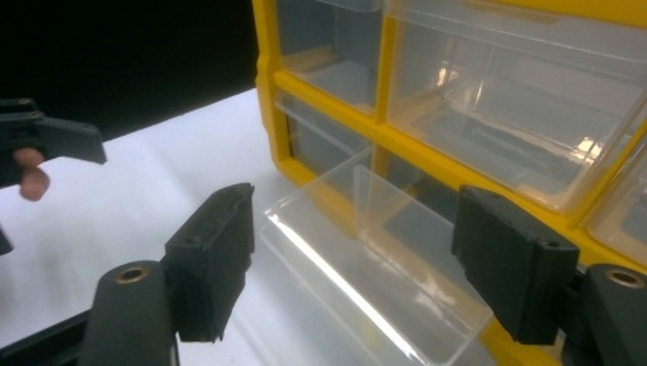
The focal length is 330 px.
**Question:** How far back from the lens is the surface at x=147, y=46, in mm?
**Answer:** About 416mm

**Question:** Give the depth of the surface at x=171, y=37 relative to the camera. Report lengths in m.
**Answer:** About 0.427m

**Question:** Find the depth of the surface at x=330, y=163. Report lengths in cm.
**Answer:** About 30.0cm

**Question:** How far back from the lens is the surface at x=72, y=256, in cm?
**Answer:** About 29.6cm

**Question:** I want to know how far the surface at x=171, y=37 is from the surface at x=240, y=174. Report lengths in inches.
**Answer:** About 8.4in

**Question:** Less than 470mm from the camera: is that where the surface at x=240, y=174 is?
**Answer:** Yes

